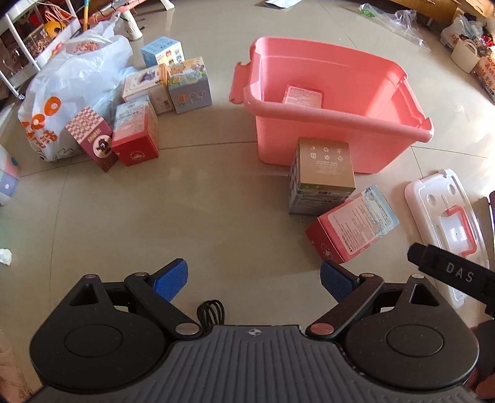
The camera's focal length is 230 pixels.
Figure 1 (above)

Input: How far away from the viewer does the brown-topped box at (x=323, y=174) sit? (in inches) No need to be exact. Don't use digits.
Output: ten inches
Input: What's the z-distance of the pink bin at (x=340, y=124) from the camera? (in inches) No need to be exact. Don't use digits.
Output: ten inches
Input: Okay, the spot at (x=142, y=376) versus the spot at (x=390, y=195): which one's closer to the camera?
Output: the spot at (x=142, y=376)
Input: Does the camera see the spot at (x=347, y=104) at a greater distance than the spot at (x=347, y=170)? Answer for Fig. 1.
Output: yep
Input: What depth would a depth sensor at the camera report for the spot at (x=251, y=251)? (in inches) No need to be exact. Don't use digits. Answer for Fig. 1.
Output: thirteen inches
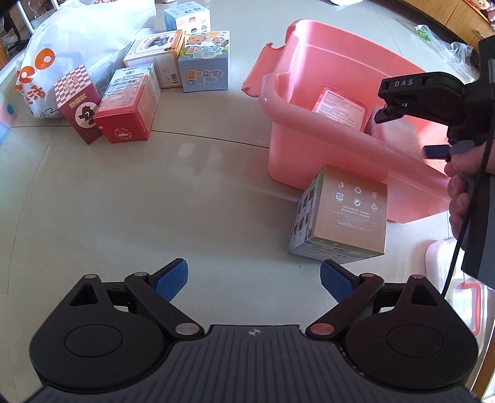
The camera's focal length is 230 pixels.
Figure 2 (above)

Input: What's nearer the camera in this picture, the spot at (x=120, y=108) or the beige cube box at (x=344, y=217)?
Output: the beige cube box at (x=344, y=217)
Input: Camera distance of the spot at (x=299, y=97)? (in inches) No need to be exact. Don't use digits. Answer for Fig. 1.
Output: fourteen inches
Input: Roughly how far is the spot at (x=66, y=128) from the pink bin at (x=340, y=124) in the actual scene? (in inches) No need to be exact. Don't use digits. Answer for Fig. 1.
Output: nineteen inches
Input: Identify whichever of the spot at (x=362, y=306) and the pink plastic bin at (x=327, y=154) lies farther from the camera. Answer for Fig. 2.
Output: the pink plastic bin at (x=327, y=154)
